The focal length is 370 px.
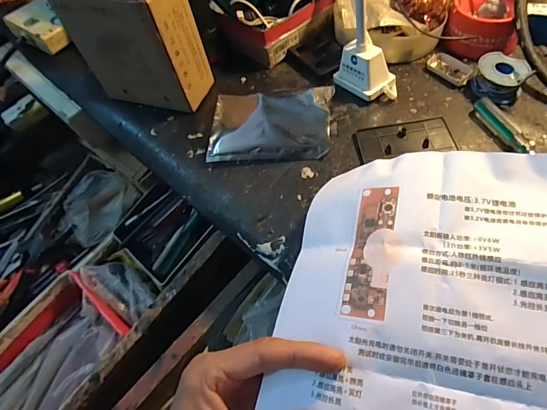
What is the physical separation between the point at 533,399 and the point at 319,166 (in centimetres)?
23.2

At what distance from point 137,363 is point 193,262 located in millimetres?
111

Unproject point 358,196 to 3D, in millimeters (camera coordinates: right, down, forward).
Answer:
(64, -7, 271)

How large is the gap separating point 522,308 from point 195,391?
202 mm

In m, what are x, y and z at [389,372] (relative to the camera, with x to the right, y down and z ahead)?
(0.069, 0.097, 0.221)

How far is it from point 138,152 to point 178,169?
0.200 ft

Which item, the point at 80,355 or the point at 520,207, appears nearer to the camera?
the point at 520,207

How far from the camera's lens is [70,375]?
1.412 feet

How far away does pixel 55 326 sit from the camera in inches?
18.97

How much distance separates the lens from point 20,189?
575mm

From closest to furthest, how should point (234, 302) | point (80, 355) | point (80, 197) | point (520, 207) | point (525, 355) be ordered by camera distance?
point (525, 355) → point (520, 207) → point (234, 302) → point (80, 355) → point (80, 197)

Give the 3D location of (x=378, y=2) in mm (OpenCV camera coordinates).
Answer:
(120, -231, 384)

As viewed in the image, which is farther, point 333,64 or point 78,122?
point 78,122

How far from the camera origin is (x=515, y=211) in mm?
219

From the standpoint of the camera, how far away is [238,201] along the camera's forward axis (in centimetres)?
35.4

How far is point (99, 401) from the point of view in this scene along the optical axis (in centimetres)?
41.3

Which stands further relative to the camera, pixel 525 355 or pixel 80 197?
pixel 80 197

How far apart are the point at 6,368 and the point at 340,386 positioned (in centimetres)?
42.6

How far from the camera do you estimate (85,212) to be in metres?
0.528

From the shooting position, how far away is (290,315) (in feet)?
0.860

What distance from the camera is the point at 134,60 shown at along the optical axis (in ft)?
1.214

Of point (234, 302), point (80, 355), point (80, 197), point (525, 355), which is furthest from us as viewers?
point (80, 197)

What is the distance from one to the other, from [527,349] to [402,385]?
0.072 meters
